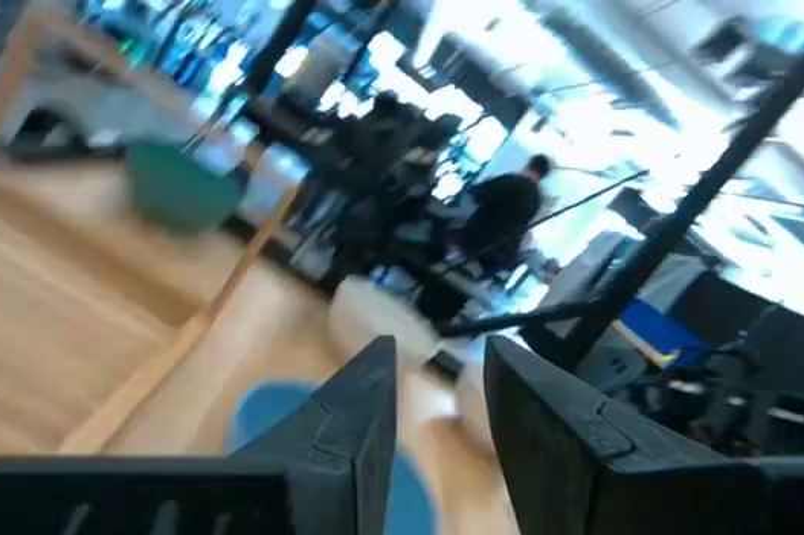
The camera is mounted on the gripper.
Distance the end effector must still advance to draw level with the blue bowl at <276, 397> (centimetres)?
I'd say 20.0 centimetres.
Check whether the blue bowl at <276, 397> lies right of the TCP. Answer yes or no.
No.
